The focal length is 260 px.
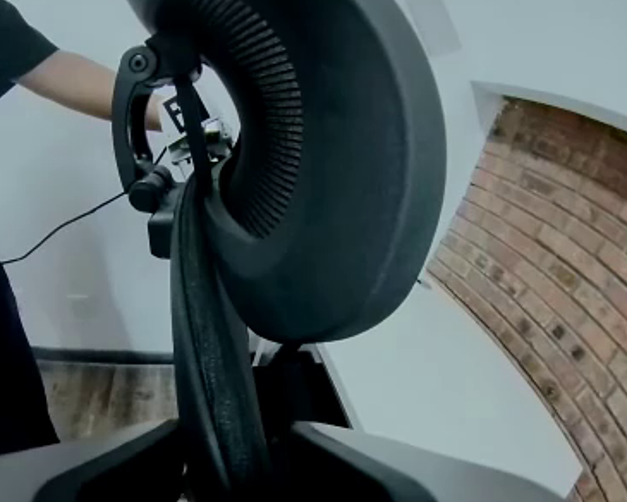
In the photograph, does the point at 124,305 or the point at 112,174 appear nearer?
the point at 112,174

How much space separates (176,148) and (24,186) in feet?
2.190

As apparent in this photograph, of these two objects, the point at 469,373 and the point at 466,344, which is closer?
the point at 469,373

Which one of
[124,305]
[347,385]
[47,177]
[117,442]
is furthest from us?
[124,305]

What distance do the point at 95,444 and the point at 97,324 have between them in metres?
1.110

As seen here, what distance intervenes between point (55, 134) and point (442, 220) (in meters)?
1.292

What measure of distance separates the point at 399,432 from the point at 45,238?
1.088 meters

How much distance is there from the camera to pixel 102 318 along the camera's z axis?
0.779 meters

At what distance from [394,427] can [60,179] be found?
1.020m

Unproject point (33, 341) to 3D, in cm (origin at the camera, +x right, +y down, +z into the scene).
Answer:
(-120.7, 35.1, 66.5)

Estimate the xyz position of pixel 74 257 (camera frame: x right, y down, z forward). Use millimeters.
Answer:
(-789, -15, 643)

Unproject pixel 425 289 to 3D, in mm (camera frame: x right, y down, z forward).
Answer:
(379, 120, 881)

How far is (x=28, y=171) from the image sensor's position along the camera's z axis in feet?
1.566

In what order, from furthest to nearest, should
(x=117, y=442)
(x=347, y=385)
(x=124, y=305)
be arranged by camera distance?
(x=124, y=305)
(x=347, y=385)
(x=117, y=442)

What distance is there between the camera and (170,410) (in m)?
0.854

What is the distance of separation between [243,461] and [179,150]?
396 millimetres

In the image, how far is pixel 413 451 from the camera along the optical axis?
64 mm

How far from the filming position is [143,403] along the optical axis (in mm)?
818

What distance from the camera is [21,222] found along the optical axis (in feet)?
1.677

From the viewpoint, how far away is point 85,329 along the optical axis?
0.760 metres

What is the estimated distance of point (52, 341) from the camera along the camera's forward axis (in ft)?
2.324

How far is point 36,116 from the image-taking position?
44.2cm

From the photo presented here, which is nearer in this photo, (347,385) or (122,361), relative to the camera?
(347,385)
